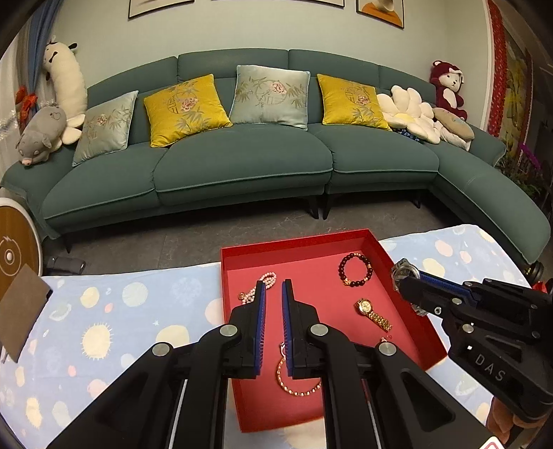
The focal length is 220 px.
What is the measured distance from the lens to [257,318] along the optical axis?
0.284 ft

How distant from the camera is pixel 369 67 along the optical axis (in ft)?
3.94

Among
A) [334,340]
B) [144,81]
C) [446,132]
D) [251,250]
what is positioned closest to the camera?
[334,340]

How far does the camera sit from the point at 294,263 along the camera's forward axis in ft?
1.13

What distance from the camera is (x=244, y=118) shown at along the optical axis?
41.44 inches

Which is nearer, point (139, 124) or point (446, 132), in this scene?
point (139, 124)

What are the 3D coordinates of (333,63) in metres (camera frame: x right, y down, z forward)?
(0.379, -1.094, 1.154)

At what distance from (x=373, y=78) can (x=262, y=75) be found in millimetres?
854

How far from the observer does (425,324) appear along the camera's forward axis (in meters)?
0.21

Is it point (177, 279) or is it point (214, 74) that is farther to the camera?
point (214, 74)

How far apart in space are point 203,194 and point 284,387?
0.71m

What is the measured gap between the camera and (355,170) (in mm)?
854

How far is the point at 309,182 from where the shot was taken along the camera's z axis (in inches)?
33.98

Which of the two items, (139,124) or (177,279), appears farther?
(139,124)

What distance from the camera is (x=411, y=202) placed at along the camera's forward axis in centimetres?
124.3

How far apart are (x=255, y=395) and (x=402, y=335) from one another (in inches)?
8.17

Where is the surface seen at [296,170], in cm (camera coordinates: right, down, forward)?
(7.7, -20.4, 81.6)

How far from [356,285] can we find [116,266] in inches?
39.67

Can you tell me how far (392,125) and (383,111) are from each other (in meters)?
0.14

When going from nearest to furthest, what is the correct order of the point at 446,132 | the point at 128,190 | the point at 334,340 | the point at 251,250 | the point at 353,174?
the point at 334,340 < the point at 251,250 < the point at 128,190 < the point at 353,174 < the point at 446,132

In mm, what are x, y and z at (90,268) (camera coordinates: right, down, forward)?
(-920, 206, 781)

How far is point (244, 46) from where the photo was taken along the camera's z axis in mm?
1084

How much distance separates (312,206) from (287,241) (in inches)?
30.46
